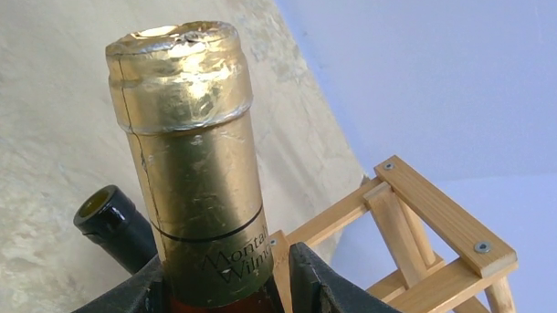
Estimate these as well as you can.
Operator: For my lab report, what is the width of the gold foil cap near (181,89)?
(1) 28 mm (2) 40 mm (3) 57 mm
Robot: (1) 28 mm
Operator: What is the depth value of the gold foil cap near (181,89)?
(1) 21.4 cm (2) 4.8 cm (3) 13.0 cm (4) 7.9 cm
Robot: (4) 7.9 cm
